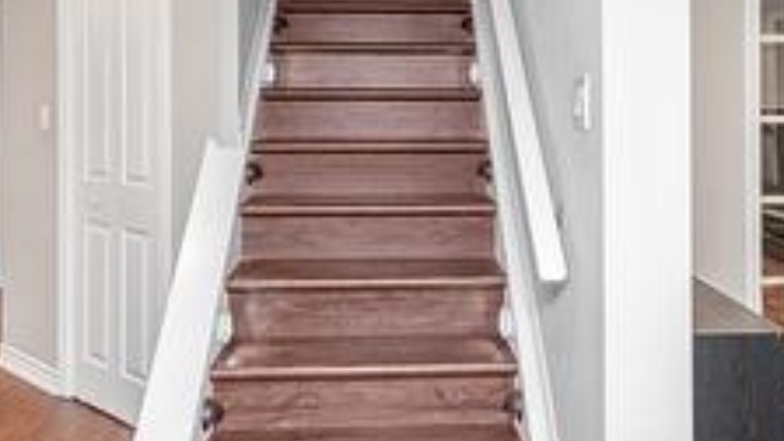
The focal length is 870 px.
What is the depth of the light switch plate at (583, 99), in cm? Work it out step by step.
Opposite edges: (581, 75), (582, 130)
Real size ≈ 12.3 cm
Size in pixels = √((582 − 581)² + (130 − 75)²) = 55 px
Depth = focal length × real size / size in pixels = 870 × 12.3 / 55 = 194.6 cm
